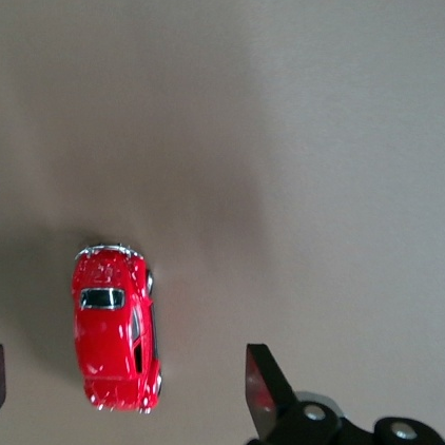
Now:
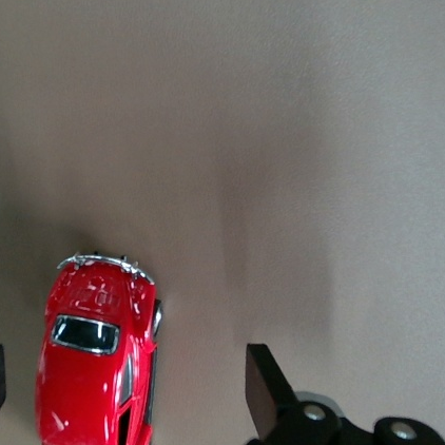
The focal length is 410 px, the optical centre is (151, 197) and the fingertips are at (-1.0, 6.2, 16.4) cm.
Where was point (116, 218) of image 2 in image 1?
[110, 216]
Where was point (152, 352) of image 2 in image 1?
[150, 305]
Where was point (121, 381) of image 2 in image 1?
[131, 326]
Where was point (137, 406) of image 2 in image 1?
[145, 343]
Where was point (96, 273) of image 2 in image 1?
[102, 257]
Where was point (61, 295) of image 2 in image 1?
[81, 276]
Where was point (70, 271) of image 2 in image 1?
[84, 260]
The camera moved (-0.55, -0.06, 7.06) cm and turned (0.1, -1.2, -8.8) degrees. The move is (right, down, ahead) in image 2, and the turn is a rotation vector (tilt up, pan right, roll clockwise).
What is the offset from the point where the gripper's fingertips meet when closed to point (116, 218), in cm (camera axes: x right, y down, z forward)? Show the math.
Same point in image 1: (110, 216)
Lens distortion: small
Corrected for the turn = (110, 216) rotated by (-0.1, 1.2, 8.8) degrees = (116, 211)
Shift in y = 211 - 218 = -7 px, too small to triangulate
Depth ≈ 16.5 cm
Right of the camera = (x - centre x) * depth / focal length = (116 - 151) * 16.5 / 410 = -1.4 cm
Down from the camera = (y - centre y) * depth / focal length = (218 - 197) * 16.5 / 410 = 0.8 cm
Offset = (right, down, depth) - fingertips = (-1.4, 0.8, 16.5) - (-1.0, 6.2, 16.4) = (-0.4, -5.4, 0.1) cm
Between the fingers? no
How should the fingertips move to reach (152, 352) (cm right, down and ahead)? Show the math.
Same point in image 1: (150, 305)
Lens distortion: small
Corrected for the turn = (150, 305) rotated by (-0.1, 1.2, 8.8) degrees = (142, 305)
Shift in y = 305 - 352 = -47 px
Pixels from centre = 305 - 197 = 108 px
Depth = (focal length * move down - pixels from centre * move ahead) / shift = (410 * (-0.06) - 108 * 7.06) / (-47) = (-24.6 - 762.48) / (-47) = -787.08 / (-47) = 16.7 cm
Right of the camera = (x - centre x) * depth / focal length = (152 - 151) * 16.7 / 410 = 0.0 cm
Down from the camera = (y - centre y) * depth / focal length = (352 - 197) * 16.7 / 410 = 6.3 cm
Offset = (right, down, depth) - fingertips = (0.0, 6.3, 16.7) - (-1.0, 6.2, 16.4) = (1.0, 0.1, 0.3) cm
Between the fingers? yes
